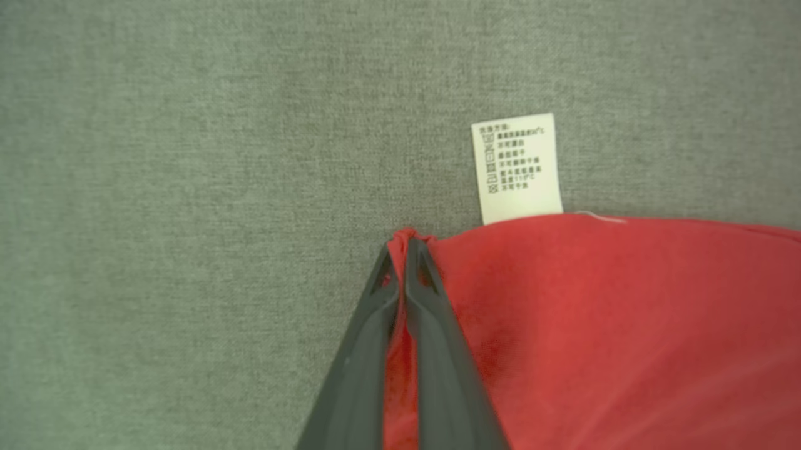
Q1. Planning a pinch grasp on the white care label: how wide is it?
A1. 2.5cm

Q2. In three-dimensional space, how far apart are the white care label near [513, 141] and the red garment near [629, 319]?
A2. 6.9cm

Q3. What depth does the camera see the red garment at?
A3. 9.5cm

